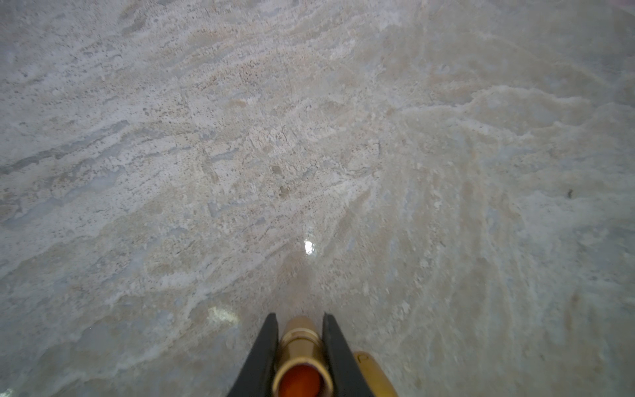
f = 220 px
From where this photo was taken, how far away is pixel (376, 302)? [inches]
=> 4.9 in
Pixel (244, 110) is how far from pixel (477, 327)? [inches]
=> 7.1 in
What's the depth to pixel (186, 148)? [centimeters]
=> 13.3 cm
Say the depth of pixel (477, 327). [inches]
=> 4.9 in
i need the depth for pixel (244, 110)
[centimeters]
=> 13.9 cm
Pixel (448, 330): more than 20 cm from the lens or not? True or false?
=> false
